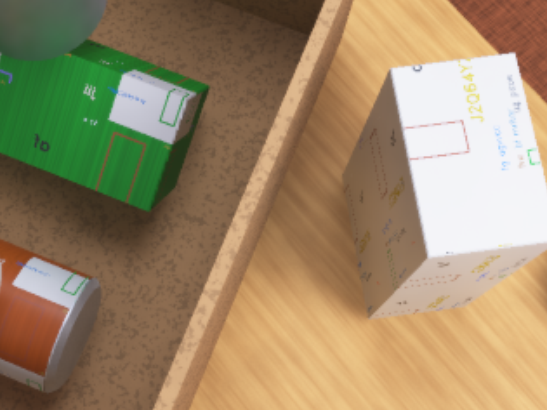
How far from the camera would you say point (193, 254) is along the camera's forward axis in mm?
625

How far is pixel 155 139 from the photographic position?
562 mm

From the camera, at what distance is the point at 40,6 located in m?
0.49

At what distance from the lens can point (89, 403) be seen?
0.59 m

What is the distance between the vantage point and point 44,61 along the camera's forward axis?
560mm

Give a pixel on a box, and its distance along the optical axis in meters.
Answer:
(46, 103), 0.566 meters

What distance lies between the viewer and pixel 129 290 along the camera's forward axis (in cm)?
61.5
